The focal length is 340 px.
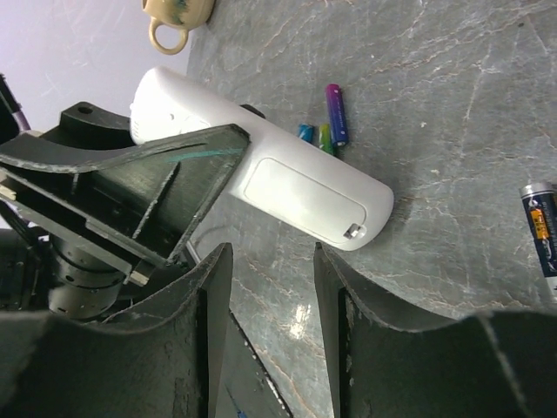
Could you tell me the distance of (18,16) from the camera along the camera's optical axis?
1.665 feet

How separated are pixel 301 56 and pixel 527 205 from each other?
21.0cm

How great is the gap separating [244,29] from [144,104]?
271 mm

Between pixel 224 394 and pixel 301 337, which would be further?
pixel 224 394

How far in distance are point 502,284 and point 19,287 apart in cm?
26.6

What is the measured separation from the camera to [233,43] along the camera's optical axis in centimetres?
41.0

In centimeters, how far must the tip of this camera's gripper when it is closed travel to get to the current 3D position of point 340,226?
4.4

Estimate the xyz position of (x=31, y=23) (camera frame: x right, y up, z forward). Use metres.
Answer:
(-0.375, 0.284, 0.516)

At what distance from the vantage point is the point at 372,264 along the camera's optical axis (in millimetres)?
195

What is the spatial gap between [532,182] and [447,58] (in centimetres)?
7.3

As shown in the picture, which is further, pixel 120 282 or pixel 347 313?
pixel 120 282

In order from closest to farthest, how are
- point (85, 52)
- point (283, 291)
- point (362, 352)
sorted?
point (362, 352)
point (283, 291)
point (85, 52)

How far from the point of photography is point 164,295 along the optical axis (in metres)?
0.091

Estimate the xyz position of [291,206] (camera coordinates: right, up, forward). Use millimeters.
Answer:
(7, 1, 172)

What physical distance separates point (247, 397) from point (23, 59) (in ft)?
1.935

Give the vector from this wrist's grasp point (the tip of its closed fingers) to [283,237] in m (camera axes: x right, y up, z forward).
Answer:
(0.007, -0.005, 0.130)

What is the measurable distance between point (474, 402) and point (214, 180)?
0.141 metres

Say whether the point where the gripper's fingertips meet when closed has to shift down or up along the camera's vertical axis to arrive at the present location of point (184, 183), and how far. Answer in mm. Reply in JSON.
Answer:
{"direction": "up", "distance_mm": 31}

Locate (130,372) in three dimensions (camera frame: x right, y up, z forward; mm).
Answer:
(-23, -25, 52)

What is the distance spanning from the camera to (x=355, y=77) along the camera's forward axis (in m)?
0.219

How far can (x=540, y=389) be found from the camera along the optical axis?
30 mm

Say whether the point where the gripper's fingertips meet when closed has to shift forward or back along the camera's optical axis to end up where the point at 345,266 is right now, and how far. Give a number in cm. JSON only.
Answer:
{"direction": "back", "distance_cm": 3.5}

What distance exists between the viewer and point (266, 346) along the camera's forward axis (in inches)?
11.42

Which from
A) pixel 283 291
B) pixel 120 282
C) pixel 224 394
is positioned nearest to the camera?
pixel 120 282

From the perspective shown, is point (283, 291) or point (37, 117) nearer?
point (283, 291)

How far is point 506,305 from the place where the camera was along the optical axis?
5.25 inches

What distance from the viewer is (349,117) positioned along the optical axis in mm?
221
